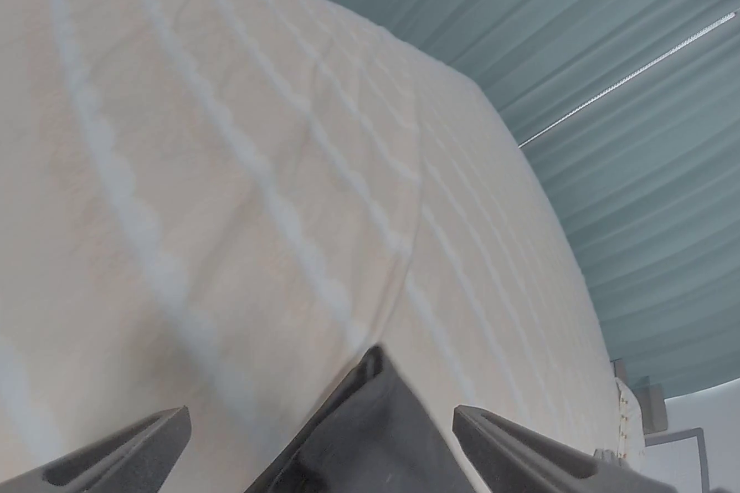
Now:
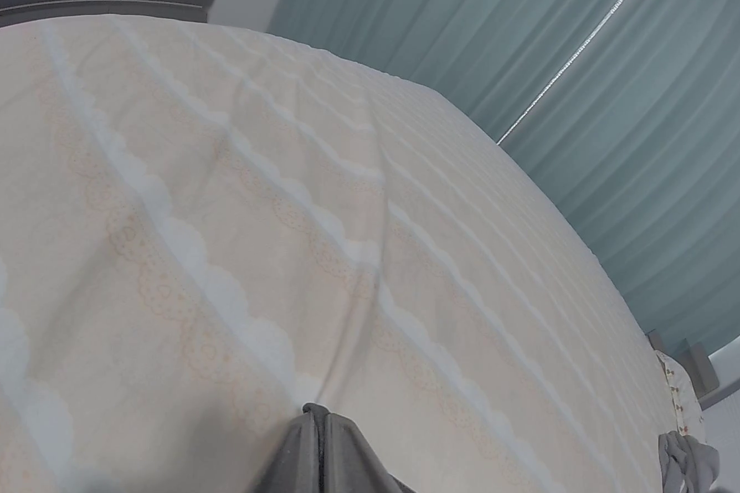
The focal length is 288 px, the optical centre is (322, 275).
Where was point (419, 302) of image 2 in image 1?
[430, 286]
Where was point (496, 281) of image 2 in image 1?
[487, 280]
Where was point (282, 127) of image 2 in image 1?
[349, 119]
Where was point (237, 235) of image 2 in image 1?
[320, 215]
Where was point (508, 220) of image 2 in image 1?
[510, 230]
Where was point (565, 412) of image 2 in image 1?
[517, 395]
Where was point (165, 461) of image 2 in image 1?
[274, 364]
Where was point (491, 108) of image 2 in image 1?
[522, 111]
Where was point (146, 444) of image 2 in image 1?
[264, 353]
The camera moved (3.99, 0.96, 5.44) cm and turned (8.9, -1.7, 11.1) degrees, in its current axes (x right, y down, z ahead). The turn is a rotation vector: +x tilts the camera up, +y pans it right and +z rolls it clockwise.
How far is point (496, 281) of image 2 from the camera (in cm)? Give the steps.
Match in image 1: (487, 280)
Lens distortion: too large to triangulate
Depth ≈ 23.3 cm
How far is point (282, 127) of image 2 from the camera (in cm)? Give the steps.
Match in image 1: (349, 119)
Lens distortion: too large to triangulate
Depth ≈ 21.4 cm
